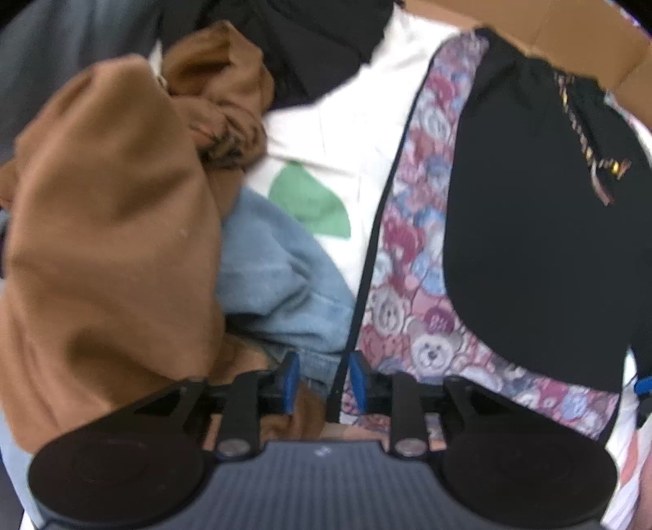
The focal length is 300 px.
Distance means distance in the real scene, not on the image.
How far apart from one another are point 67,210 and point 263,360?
13.0cm

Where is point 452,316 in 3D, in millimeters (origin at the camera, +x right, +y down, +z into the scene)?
(106, 28, 227)

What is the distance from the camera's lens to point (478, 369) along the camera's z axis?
0.219 meters

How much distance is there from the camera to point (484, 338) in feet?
0.728

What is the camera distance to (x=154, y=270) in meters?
0.112

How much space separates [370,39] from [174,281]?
0.304 metres

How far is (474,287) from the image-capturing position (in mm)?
229

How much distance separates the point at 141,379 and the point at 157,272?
0.168 feet

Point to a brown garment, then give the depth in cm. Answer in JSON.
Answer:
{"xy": [109, 228], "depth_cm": 9.5}

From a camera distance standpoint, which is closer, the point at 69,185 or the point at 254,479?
the point at 254,479

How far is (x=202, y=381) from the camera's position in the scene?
0.089 meters

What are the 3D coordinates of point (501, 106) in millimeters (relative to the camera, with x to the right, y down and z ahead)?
(203, -198, 256)

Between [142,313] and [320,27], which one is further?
[320,27]

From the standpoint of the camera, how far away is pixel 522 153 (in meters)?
0.245

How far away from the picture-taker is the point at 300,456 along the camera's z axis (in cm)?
5.5

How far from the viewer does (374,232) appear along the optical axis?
234mm

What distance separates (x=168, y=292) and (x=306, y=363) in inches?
4.35

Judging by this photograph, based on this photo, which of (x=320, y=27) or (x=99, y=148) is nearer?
(x=99, y=148)

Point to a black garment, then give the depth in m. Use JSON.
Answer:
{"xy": [529, 228], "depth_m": 0.233}
